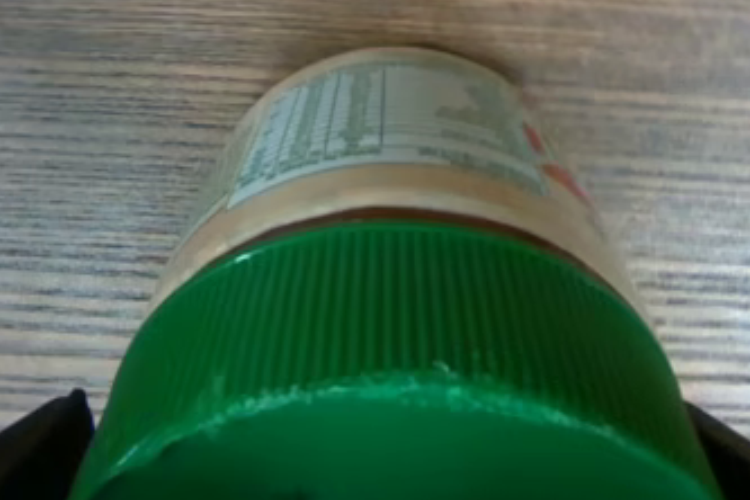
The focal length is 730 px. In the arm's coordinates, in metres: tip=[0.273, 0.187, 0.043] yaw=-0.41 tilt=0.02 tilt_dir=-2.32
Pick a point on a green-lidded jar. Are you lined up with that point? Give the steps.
Green-lidded jar: pixel (395, 404)
Where the gripper would land: (374, 220)
Offset right in the image ≈ 0.002 m
Offset up in the image ≈ 0.029 m (measured parallel to the ground, though from here the point appears below the landing spot)
Image right, in the arm's axes = (cos(yaw), sin(yaw)) = (cos(-0.41), sin(-0.41)) = (0.917, -0.399)
Image up, in the arm's axes = (-sin(yaw), cos(yaw)) = (0.399, 0.917)
Move = offset right × image right + offset up × image up = 0.002 × (0.917, -0.399) + 0.029 × (0.399, 0.917) = (0.013, 0.026) m
New position = tip + move = (0.273, 0.187) + (0.013, 0.026) = (0.286, 0.213) m
Distance to move = √(0.013² + 0.026²) = 0.029 m
Lined up (within 0.02 m)? 0.029 ≥ 0.02, so no
